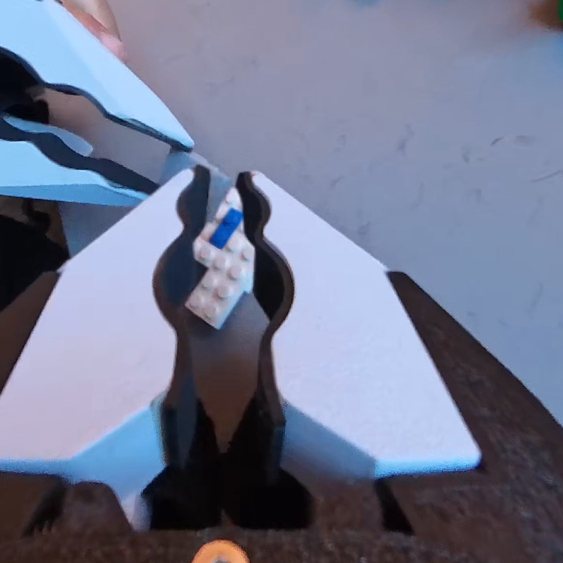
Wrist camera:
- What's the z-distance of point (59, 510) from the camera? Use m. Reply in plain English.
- Point (59, 510) lies at roughly 0.062 meters from the camera.
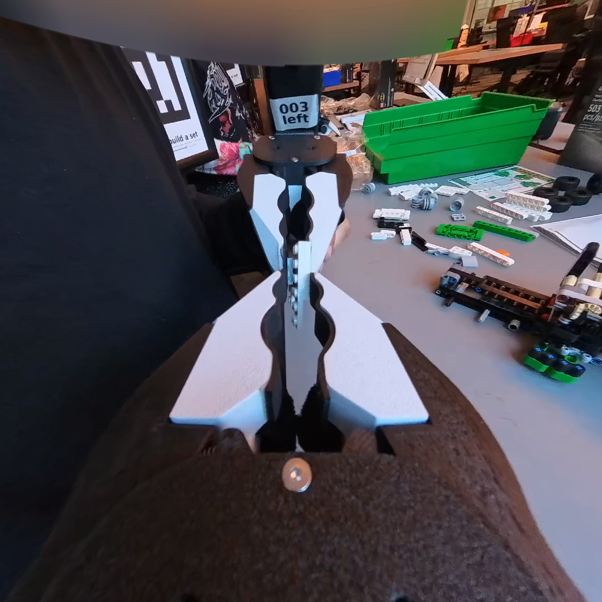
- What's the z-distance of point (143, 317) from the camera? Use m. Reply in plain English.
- Point (143, 317) lies at roughly 0.186 meters from the camera.
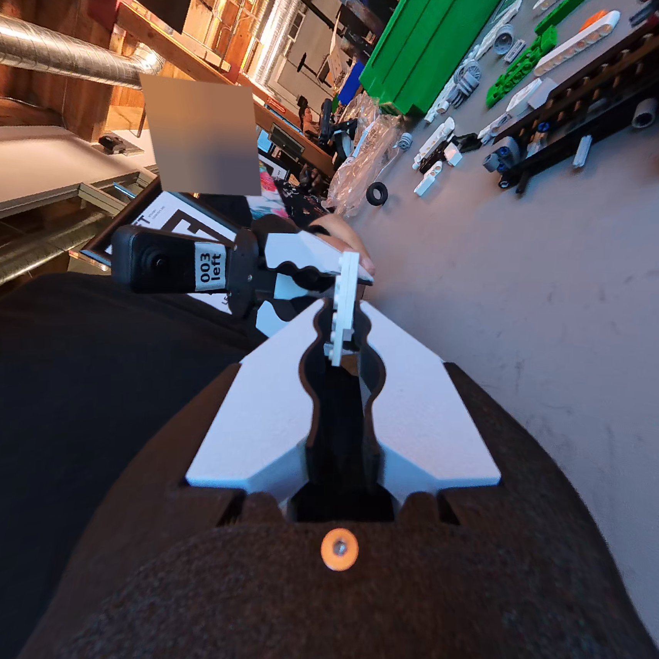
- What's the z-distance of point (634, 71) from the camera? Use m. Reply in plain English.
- Point (634, 71) lies at roughly 0.131 meters from the camera.
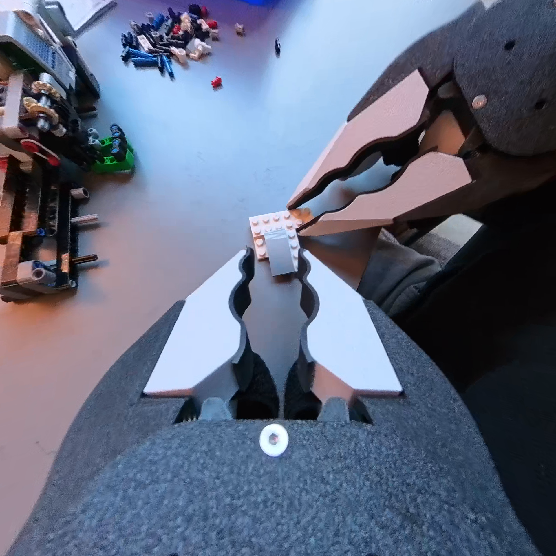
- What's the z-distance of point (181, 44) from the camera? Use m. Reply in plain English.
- Point (181, 44) lies at roughly 0.235 meters from the camera.
